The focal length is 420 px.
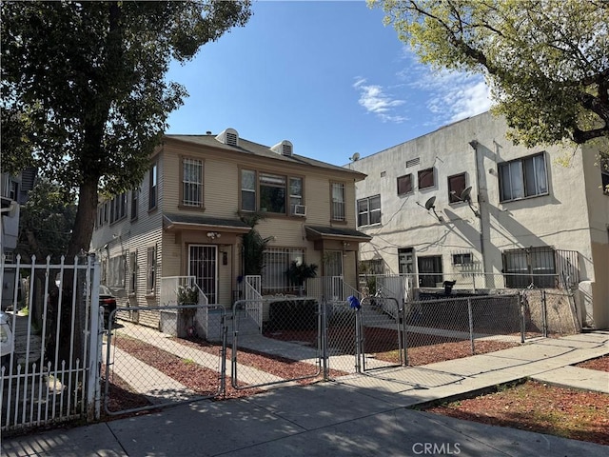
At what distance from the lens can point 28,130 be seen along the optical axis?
22.2ft

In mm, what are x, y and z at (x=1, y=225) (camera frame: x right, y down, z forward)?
(-3833, -42, 5250)

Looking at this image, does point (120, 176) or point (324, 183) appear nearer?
point (120, 176)

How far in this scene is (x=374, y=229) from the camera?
22391 mm

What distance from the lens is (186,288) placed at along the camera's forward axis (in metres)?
12.1

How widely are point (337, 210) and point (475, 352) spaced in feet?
30.7

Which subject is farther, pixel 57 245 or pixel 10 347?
pixel 57 245

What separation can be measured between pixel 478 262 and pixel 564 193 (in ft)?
13.9

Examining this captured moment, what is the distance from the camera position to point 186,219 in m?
13.4

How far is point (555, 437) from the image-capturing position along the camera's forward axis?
4.46 meters

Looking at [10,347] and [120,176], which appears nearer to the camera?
[10,347]

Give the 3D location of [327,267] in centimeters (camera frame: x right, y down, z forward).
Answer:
(95, 156, 1683)

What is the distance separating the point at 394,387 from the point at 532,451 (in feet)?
8.27

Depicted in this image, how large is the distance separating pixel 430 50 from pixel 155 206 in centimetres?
984

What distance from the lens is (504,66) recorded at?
8.36 m

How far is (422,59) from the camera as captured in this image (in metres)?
9.40

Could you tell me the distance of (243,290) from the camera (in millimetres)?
14094

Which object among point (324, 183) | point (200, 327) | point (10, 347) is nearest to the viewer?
point (10, 347)

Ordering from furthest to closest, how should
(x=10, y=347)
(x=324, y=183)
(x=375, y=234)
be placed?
(x=375, y=234) > (x=324, y=183) > (x=10, y=347)

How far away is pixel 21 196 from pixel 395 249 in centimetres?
1772

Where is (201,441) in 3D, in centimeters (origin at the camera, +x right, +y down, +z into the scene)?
(-109, 224, 436)

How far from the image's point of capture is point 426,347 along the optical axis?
1027 cm

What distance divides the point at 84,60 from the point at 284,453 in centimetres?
616
